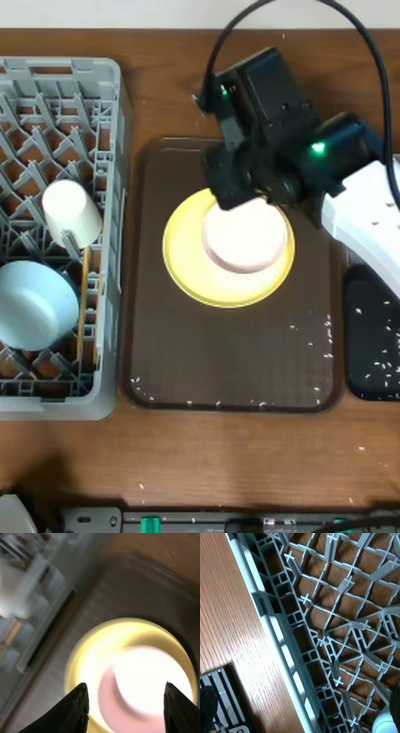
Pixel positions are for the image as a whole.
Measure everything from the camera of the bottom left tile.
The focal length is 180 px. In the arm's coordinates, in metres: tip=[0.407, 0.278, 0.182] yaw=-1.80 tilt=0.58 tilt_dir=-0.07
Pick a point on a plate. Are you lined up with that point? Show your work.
Plate: pixel (81, 666)
Spot straight below the gripper: (136, 671)
Gap right in the image ≈ -0.084 m
Gap up in the image ≈ 0.007 m
Image right, in the arm's axes = (cos(yaw), sin(yaw)) = (cos(-1.80), sin(-1.80)) = (-0.227, -0.974)
Image up, in the arm's axes = (-sin(yaw), cos(yaw)) = (0.974, -0.227)
Move = gap right * image right + gap up * image up = -0.084 * (-0.227, -0.974) + 0.007 * (0.974, -0.227) = (0.026, 0.080) m
New position = tip + move = (0.407, 0.278) + (0.026, 0.080) = (0.433, 0.358) m
Length of the move = sqrt(0.026^2 + 0.080^2) = 0.084 m
Lined up (within 0.02 m)? 0.084 >= 0.02, so no
